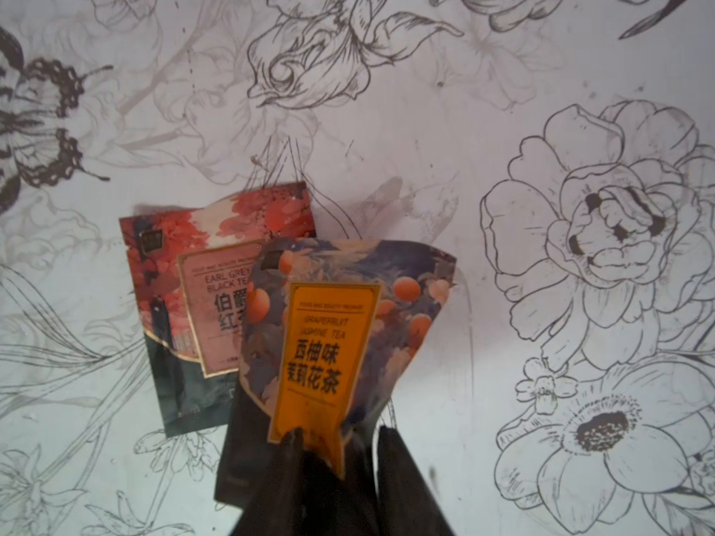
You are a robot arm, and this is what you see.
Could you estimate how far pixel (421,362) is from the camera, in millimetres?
142

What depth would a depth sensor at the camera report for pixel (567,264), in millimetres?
144

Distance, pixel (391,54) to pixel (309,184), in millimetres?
63

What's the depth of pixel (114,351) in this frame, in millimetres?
136

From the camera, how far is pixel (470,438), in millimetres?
143

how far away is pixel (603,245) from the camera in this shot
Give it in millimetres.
144

